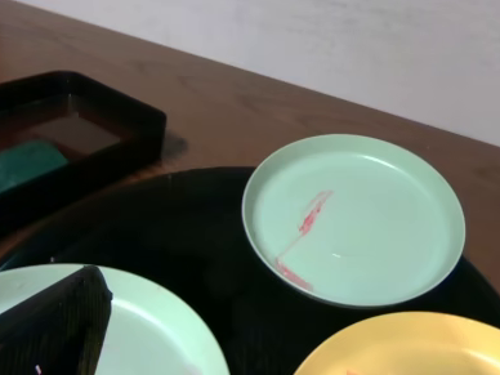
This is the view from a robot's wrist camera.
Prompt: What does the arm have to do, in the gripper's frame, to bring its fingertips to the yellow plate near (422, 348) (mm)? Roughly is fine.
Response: Right 78 millimeters, down 164 millimeters, forward 119 millimeters.

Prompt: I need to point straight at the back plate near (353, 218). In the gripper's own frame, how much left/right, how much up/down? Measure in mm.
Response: Right 44 millimeters, down 141 millimeters.

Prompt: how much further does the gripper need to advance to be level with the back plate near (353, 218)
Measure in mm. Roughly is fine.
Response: 232 millimeters.

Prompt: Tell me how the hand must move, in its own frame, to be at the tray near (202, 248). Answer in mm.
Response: Left 79 millimeters, down 141 millimeters, forward 191 millimeters.

